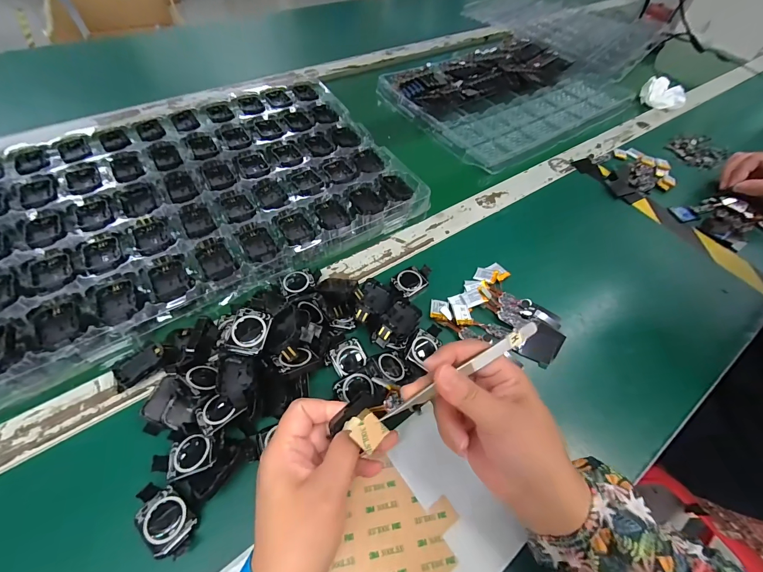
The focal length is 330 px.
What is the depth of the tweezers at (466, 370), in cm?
23.3
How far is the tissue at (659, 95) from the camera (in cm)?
66.3
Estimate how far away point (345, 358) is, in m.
0.305
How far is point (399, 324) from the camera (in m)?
0.323
